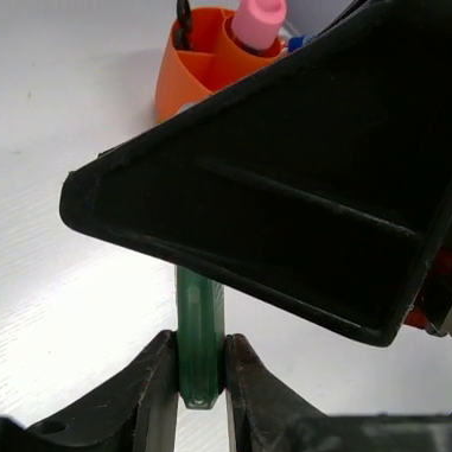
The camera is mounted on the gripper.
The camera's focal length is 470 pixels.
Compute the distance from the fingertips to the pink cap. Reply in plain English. My estimate: 35.3 centimetres.
